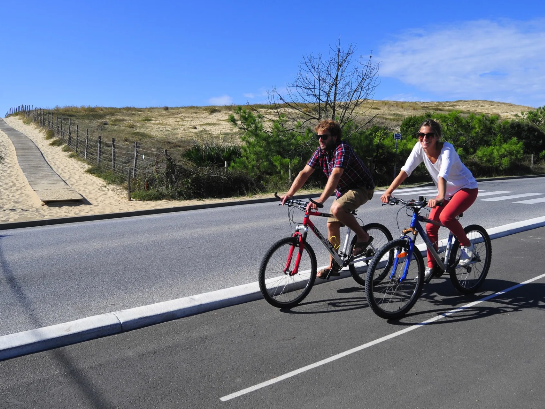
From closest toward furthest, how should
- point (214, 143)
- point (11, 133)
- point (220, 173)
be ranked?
1. point (220, 173)
2. point (214, 143)
3. point (11, 133)

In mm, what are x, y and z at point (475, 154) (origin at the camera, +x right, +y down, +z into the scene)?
(11802, -2919, 29472)

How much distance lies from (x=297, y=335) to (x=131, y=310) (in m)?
1.62

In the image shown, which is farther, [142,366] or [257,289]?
[257,289]

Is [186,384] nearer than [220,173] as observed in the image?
Yes

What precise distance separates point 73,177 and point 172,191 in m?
6.15

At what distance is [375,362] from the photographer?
154 inches

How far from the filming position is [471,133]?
30.9m

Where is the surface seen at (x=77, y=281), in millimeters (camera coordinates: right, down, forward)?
(-2436, 959, 6385)

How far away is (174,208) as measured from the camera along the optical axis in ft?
49.2

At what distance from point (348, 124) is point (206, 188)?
7176 millimetres

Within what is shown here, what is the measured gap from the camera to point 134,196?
17.1 m

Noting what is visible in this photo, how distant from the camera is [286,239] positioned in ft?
16.5

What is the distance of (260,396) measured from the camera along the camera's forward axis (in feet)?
11.2

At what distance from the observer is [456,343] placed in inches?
167

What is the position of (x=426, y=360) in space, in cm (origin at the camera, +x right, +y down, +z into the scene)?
(120, 121, 394)

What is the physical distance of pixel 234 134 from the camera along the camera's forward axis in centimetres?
3766

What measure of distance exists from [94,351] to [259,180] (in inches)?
639

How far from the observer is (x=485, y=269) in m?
5.73

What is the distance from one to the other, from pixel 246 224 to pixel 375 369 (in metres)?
7.46

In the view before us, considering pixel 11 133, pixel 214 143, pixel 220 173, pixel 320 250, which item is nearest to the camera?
pixel 320 250

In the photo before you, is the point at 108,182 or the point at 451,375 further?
the point at 108,182

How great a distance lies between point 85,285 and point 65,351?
207cm
